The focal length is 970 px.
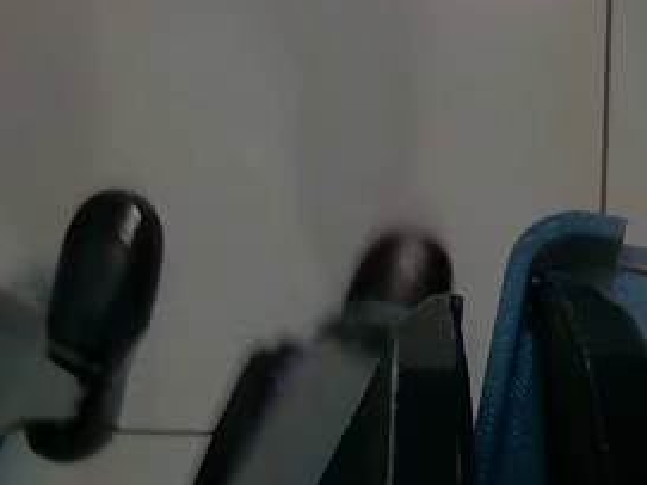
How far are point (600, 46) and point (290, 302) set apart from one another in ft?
0.929

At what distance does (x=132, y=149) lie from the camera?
0.701 meters

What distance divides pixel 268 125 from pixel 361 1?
0.358ft

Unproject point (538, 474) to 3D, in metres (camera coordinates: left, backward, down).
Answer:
(-0.021, -0.093, 0.022)

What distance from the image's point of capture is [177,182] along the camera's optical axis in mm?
699

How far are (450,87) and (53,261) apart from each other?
311 mm

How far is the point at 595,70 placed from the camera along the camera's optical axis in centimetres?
64.9

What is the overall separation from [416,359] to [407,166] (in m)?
0.591

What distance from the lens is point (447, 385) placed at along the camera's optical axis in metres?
0.085

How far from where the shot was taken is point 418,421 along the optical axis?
0.082 m

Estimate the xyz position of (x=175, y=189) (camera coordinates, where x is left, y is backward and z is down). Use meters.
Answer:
(0.104, -0.700, -0.039)

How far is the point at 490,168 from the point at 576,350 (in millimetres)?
589

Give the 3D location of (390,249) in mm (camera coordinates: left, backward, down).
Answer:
(-48, -679, 4)

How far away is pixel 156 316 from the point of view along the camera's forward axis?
71.1cm

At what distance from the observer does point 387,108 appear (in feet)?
2.200

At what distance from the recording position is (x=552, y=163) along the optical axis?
66.1 cm

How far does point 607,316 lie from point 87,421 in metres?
0.608

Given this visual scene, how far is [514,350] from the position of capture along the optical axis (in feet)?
0.336
